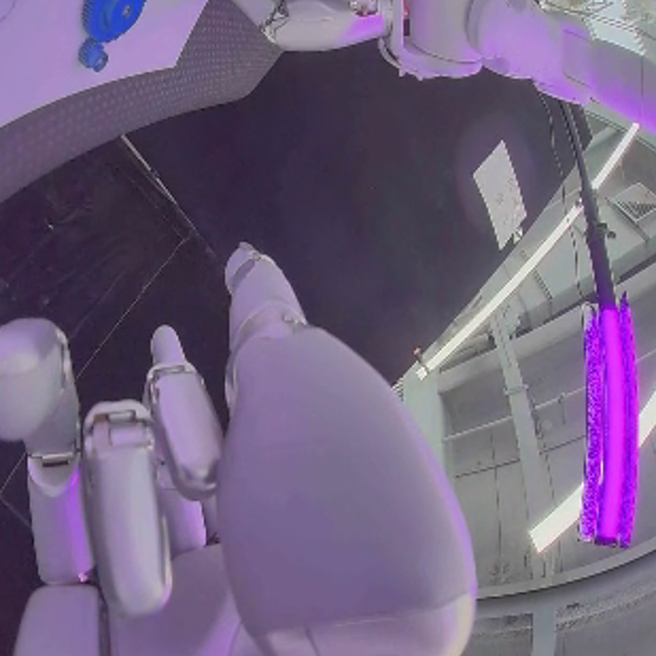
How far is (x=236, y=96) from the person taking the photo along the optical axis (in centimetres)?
57.7

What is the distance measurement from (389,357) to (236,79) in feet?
3.215

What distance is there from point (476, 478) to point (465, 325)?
44.30 inches

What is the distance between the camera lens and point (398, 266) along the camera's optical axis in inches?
43.09

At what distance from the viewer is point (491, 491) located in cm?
234.9

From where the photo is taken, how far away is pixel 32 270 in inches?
18.18

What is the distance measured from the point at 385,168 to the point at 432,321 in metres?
0.526

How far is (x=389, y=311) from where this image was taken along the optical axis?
1.148 m

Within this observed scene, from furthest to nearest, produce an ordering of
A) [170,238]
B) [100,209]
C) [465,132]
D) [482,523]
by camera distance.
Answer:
[482,523]
[465,132]
[170,238]
[100,209]

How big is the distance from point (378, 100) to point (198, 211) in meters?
0.689

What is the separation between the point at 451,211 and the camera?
106.1 centimetres

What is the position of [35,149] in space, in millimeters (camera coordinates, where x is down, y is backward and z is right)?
(-151, -156, -258)

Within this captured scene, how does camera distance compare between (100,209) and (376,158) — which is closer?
(100,209)

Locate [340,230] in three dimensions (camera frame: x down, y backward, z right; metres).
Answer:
(-0.276, -1.014, 0.051)

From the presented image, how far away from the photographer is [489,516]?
2.314m

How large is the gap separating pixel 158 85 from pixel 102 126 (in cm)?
9.0

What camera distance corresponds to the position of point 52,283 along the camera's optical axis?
0.502 m

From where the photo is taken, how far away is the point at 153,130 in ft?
2.524

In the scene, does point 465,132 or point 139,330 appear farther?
point 465,132

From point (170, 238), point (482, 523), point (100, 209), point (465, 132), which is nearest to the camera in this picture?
point (100, 209)

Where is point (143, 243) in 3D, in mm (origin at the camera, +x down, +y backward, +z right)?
(-225, -737, -545)

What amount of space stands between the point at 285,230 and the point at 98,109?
2.536ft

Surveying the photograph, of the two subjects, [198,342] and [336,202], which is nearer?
[198,342]
